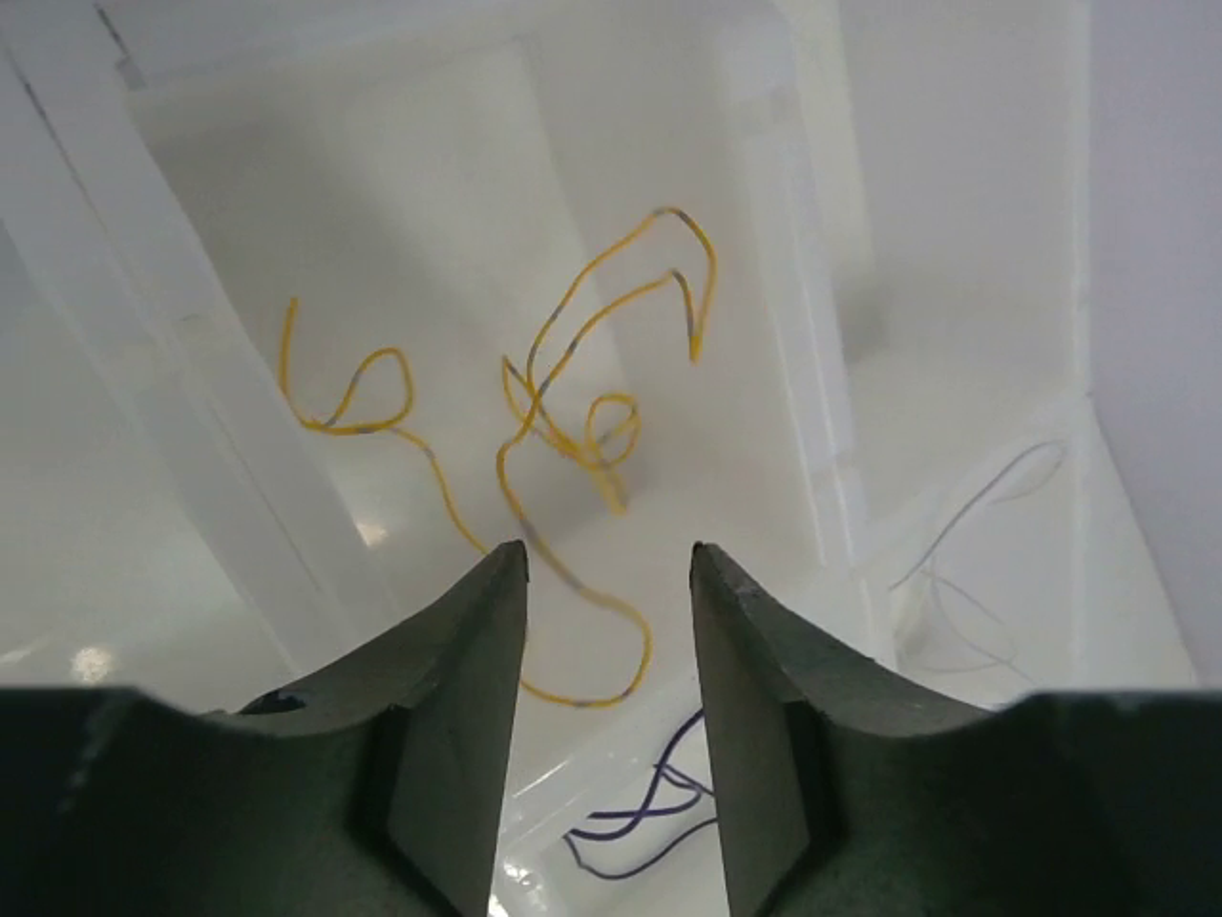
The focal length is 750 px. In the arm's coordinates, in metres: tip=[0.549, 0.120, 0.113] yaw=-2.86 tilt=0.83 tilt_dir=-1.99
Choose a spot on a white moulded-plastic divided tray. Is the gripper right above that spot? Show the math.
White moulded-plastic divided tray: at (802, 285)
Spot straight below the gripper: (436, 458)
Gap right in the picture: about 0.060 m
Gap up in the picture: about 0.050 m
Picture right, in the arm's axes = (cos(yaw), sin(yaw)) = (cos(-2.86), sin(-2.86)) = (-0.961, -0.278)
Picture up, in the arm's axes = (-sin(yaw), cos(yaw)) = (0.278, -0.961)
Move = gap right * picture right + gap up * picture up = 0.060 * (-0.961, -0.278) + 0.050 * (0.278, -0.961) = (-0.044, -0.065) m
Target = tip + move = (0.549, 0.120) + (-0.044, -0.065) = (0.505, 0.055) m
Length of the move = sqrt((-0.044)^2 + (-0.065)^2) = 0.078 m
Lined up (within 0.02 m)? 0.078 >= 0.02, so no
